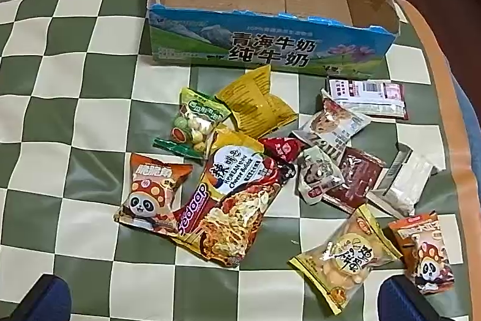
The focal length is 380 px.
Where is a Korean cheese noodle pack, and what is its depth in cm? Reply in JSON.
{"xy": [242, 181], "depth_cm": 46.6}
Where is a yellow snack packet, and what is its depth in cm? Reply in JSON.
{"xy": [262, 112], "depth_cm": 48.9}
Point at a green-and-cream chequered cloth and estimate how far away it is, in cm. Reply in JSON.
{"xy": [44, 92], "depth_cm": 50.5}
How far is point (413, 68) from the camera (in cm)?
56.2
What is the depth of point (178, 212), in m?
0.46
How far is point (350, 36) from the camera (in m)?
0.45
